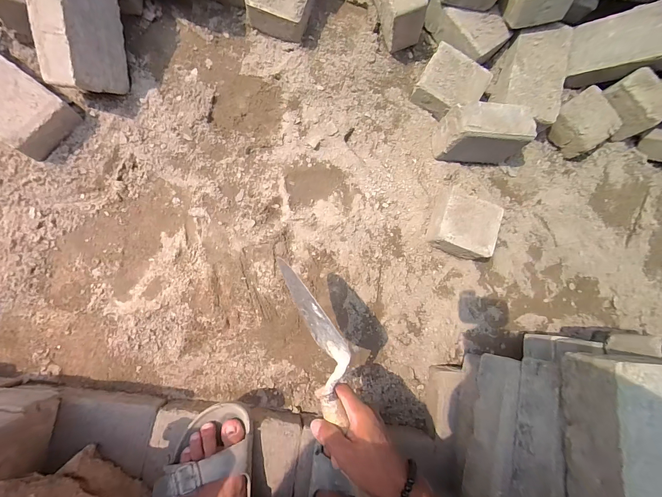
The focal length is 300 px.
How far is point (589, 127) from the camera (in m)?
0.583
